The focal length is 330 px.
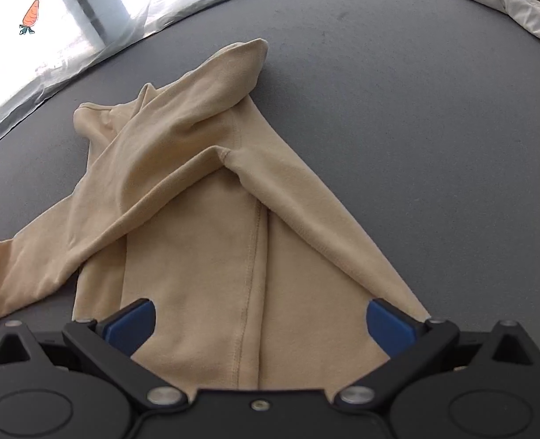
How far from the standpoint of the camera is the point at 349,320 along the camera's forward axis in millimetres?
188

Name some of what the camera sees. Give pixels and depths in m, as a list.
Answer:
- counter [455,142]: 0.232 m

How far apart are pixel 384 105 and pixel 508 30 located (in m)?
0.257

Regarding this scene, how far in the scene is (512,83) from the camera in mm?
247

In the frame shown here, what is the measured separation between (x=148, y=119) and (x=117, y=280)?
5.38 inches

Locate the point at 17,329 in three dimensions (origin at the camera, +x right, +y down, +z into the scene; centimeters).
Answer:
(-7.2, 3.2, 6.9)

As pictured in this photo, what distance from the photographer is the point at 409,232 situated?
20.7 centimetres

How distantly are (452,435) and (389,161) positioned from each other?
222 millimetres

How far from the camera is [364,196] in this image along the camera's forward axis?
22.9 cm

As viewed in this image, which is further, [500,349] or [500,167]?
[500,167]

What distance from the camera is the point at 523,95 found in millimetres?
238

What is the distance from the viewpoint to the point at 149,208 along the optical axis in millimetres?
232

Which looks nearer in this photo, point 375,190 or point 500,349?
point 500,349

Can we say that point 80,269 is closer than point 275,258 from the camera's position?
No

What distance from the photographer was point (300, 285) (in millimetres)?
205

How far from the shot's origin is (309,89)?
0.978 feet

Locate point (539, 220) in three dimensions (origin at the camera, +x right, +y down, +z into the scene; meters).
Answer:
(0.201, 0.001, 0.183)

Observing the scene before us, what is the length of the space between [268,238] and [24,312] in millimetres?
263
